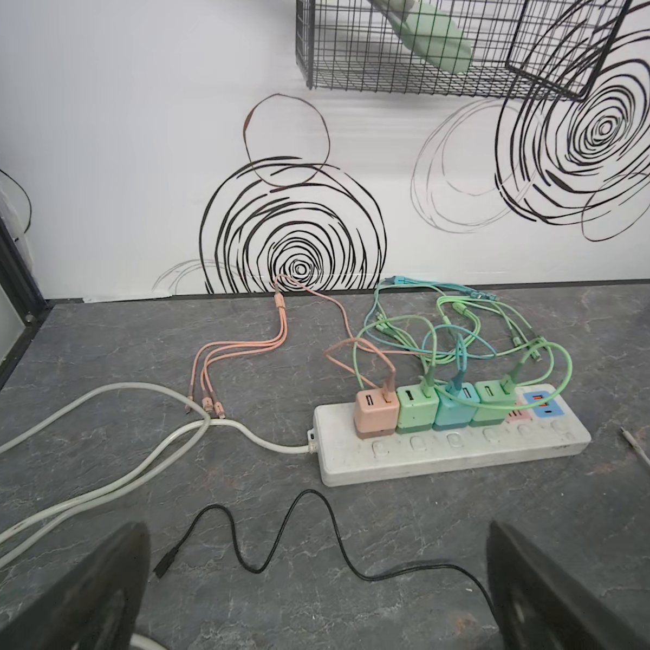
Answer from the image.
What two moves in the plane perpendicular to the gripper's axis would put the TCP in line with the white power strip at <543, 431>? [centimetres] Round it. It's 25 centimetres to the right and 19 centimetres down in the gripper's frame.
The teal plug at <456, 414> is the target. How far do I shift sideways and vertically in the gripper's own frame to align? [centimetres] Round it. The alignment correction needed for the teal plug at <456, 414> in the end effector's frame is 15 centimetres to the right and 15 centimetres down.
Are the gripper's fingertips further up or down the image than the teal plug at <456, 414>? The gripper's fingertips are further down in the image.
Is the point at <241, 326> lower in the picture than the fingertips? No.
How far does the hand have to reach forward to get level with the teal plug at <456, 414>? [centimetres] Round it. I'd say 24 centimetres.
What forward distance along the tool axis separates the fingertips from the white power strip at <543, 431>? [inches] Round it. 10 inches ahead.
